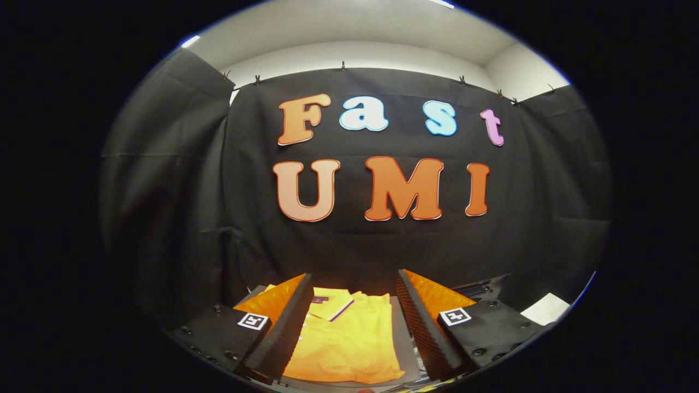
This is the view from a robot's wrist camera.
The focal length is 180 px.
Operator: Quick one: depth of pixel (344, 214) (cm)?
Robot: about 82.3 cm
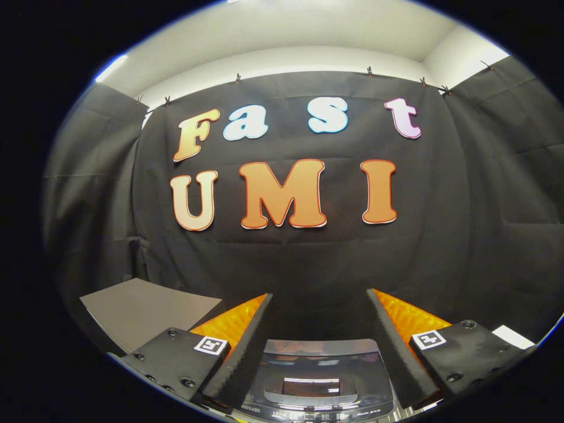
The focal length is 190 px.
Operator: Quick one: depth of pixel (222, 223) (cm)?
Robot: about 88.8 cm
